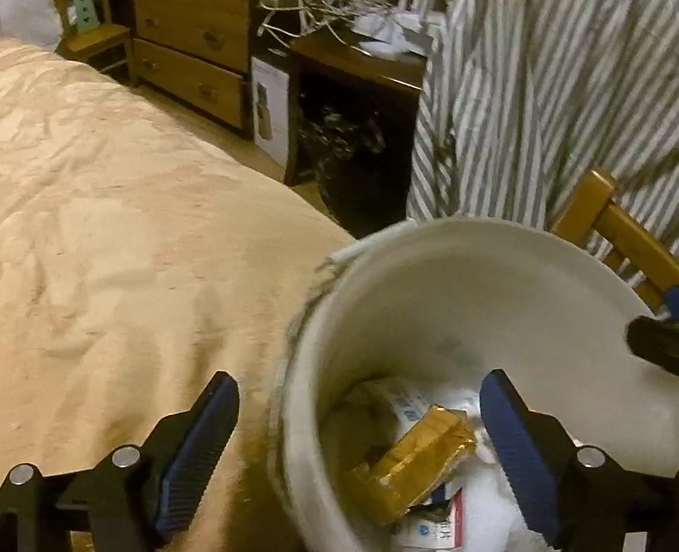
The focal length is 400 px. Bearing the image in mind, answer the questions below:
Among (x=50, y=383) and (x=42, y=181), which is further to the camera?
(x=42, y=181)

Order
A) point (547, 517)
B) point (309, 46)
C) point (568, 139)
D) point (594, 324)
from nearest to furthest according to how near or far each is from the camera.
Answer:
point (547, 517) < point (594, 324) < point (568, 139) < point (309, 46)

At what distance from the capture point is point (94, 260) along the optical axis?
0.232m

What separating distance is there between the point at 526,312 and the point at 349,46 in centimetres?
71.2

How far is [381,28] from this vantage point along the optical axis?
77.3cm

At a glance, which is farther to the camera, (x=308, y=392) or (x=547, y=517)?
(x=308, y=392)

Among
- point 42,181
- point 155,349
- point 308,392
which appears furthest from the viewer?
point 42,181

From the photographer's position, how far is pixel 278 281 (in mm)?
236

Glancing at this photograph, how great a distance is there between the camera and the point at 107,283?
0.727 ft

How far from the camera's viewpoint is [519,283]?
0.879ft

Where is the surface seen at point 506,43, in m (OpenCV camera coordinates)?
(0.247, -0.350, 0.487)

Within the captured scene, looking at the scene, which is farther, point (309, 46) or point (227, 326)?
point (309, 46)

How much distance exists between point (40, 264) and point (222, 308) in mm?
152

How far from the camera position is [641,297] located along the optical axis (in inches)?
12.34

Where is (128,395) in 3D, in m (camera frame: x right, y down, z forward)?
(-0.112, 0.063, 0.184)

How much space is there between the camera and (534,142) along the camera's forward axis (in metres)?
0.527

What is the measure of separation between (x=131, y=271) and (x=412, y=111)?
1.965 ft

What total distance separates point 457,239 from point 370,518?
0.221 m

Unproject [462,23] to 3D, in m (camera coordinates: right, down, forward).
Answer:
(0.200, -0.421, 0.545)

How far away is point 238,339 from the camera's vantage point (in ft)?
0.699

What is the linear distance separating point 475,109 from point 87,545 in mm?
696

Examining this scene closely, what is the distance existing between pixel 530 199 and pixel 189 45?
3.955ft

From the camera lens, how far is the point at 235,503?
0.188 m
